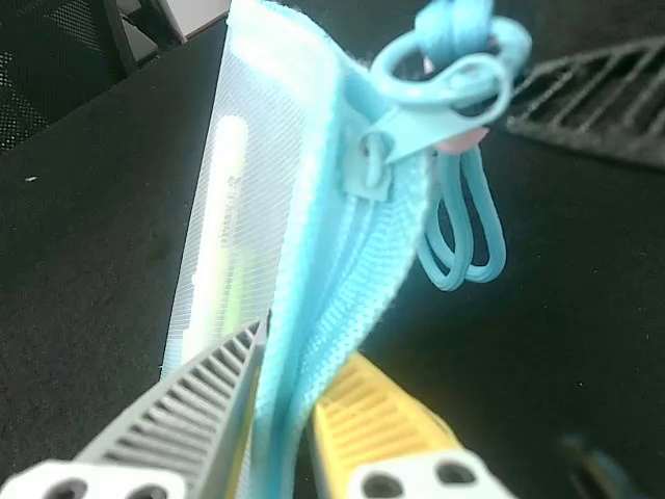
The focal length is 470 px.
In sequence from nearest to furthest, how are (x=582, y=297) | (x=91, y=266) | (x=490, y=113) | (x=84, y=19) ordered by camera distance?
(x=490, y=113)
(x=582, y=297)
(x=91, y=266)
(x=84, y=19)

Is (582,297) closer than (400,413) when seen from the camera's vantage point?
No

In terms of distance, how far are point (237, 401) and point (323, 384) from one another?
0.063ft

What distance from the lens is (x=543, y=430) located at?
224mm

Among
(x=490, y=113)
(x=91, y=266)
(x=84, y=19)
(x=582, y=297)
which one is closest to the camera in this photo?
(x=490, y=113)

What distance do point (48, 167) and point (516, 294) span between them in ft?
1.369

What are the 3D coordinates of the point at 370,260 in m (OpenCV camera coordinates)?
(0.011, 0.004, 0.104)

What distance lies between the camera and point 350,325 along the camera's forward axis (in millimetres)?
103

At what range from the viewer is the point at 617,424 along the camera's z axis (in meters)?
0.217

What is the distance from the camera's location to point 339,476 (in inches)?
3.20

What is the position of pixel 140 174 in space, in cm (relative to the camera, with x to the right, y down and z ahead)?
(-15.3, -5.9, 40.2)

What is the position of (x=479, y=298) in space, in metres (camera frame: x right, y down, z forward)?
(0.089, 0.031, 0.265)

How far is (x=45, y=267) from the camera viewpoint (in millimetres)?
372

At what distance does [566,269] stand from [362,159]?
207 millimetres

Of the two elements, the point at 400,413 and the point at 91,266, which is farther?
the point at 91,266

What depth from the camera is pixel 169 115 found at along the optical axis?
0.436m

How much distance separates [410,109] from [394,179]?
15mm

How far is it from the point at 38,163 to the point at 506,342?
0.436 metres

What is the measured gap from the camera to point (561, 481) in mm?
209

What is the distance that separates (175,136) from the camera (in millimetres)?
417

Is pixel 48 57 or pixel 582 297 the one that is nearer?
pixel 582 297

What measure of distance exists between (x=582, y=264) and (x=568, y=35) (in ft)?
0.657

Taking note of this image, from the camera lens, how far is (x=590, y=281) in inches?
10.12
